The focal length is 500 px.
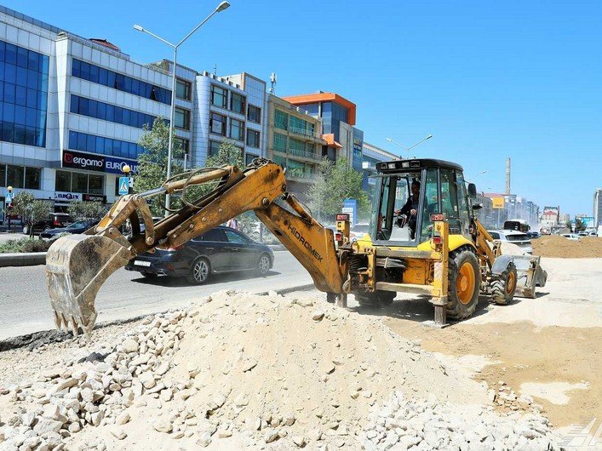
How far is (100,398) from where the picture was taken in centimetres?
435

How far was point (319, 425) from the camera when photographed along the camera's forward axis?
416 centimetres

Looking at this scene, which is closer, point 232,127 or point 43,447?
point 43,447

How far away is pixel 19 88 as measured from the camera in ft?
128

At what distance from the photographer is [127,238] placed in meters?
5.39

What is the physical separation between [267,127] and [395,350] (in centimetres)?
5724

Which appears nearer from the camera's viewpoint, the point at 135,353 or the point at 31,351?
the point at 135,353

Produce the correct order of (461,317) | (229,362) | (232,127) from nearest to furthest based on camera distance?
(229,362), (461,317), (232,127)

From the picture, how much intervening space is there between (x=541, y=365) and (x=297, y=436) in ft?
12.5

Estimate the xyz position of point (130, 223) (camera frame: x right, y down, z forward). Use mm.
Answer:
(-1870, -23, 5591)

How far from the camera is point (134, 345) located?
5.07 meters

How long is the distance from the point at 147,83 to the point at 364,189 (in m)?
40.3

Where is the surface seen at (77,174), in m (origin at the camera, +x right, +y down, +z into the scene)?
(-18.90, -4.28, 43.08)

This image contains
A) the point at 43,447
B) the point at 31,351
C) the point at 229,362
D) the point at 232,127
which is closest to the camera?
the point at 43,447

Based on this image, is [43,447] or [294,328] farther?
[294,328]

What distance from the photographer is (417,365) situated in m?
5.21

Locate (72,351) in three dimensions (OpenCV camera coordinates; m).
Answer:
(-2.82, 1.55, 6.30)

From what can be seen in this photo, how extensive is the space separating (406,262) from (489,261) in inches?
136

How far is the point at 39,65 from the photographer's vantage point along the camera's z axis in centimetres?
4012

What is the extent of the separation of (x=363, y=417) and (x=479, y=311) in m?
6.56

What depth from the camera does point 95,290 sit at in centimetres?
483

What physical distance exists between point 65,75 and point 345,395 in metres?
42.6

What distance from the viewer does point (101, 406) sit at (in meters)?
4.27
